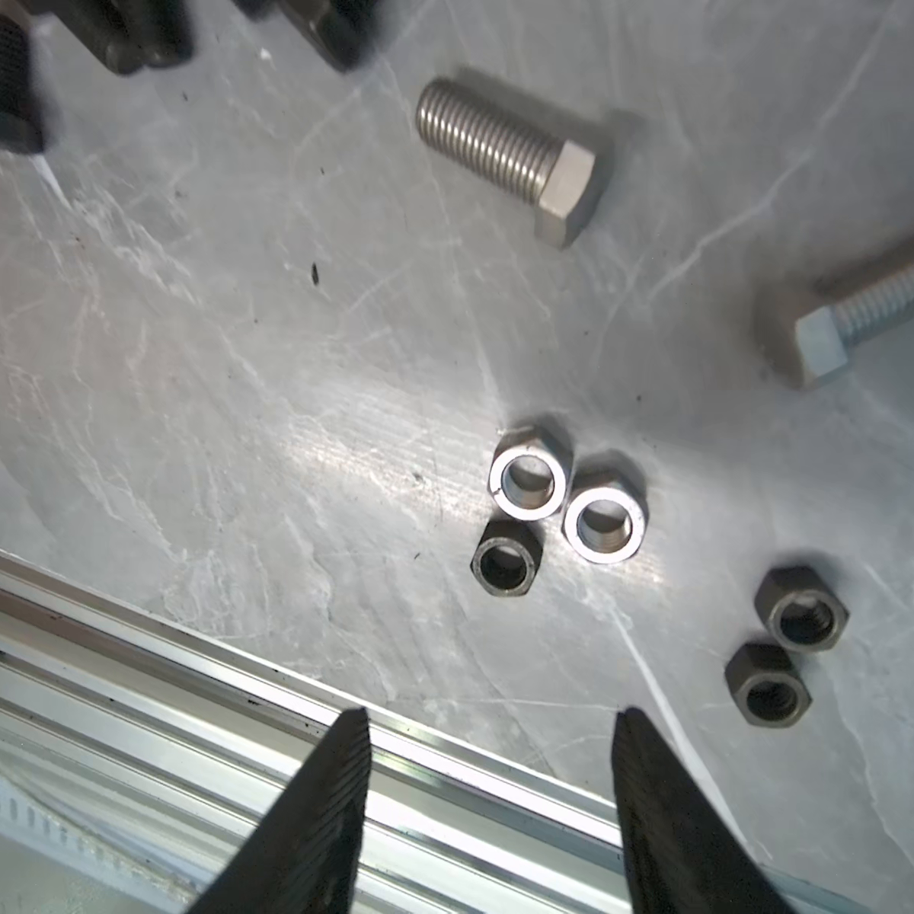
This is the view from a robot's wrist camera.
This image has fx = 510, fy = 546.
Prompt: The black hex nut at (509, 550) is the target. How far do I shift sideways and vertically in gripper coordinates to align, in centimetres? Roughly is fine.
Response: 1 to the right, 2 down

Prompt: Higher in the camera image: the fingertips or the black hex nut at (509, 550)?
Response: The black hex nut at (509, 550)

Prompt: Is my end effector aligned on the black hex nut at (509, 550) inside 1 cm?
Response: No

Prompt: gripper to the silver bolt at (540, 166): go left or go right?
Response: right

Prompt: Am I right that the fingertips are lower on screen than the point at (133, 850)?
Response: No

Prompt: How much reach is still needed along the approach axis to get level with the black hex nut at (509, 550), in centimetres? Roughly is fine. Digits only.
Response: 8

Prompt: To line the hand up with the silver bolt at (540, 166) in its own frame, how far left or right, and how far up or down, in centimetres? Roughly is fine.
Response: 1 to the right, 9 up

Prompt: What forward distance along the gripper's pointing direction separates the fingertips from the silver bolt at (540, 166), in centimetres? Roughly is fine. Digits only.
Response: 8

